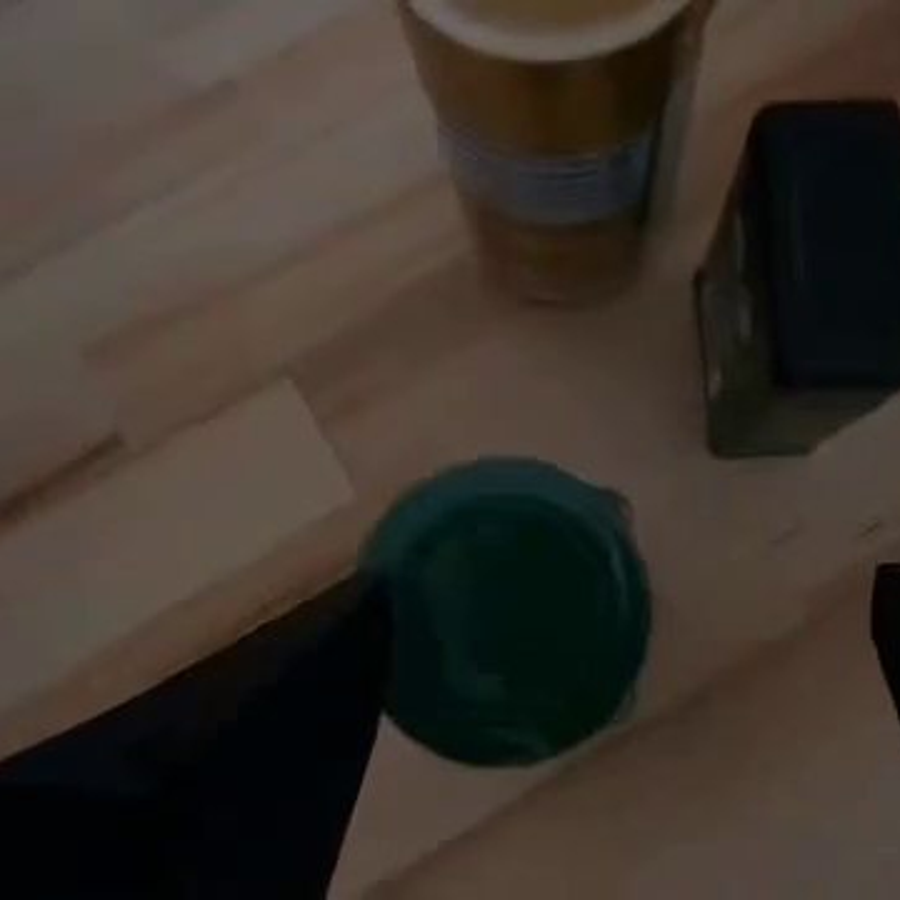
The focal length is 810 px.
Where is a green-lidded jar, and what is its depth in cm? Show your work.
Location: (506, 608)
Edges: (482, 458), (538, 760)
Size in the image = √((538 − 482)² + (760 − 458)²) = 307 px
Actual size ≈ 4.5 cm
Depth = focal length × actual size / size in the image = 810 × 4.5 / 307 = 11.9 cm
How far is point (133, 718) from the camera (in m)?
0.064
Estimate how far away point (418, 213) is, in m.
0.245
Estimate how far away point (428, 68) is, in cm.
14.5
